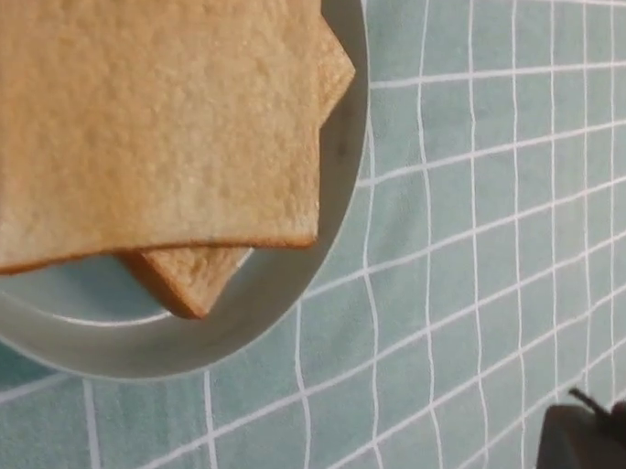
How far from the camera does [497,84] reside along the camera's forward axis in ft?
1.46

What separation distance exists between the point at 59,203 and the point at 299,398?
0.15 metres

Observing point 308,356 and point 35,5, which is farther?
point 308,356

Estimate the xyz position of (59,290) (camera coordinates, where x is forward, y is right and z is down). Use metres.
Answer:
(0.214, -0.066, 0.015)

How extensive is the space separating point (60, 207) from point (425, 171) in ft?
0.76

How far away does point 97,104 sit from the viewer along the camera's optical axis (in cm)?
19.1

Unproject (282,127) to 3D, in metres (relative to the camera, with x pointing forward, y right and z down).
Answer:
(0.244, -0.009, -0.032)

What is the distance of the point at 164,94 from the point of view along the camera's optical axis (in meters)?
0.21

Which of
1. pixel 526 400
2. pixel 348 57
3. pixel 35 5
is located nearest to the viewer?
pixel 35 5

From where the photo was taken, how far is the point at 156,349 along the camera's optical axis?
0.24m

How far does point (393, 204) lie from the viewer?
36.2cm

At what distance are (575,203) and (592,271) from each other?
0.06 meters

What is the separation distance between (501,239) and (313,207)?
22.5 cm

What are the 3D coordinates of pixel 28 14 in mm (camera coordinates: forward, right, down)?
(176, -61, -47)

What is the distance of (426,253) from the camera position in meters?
0.39

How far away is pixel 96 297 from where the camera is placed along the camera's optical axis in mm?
223

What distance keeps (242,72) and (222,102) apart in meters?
0.01

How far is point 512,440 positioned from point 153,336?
300 millimetres

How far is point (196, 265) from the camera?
0.759ft

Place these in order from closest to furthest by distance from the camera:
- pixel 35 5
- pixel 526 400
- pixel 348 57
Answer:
pixel 35 5 → pixel 348 57 → pixel 526 400

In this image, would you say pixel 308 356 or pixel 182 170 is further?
pixel 308 356

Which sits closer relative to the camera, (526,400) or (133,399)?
(133,399)

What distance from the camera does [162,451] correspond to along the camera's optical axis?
25.3cm
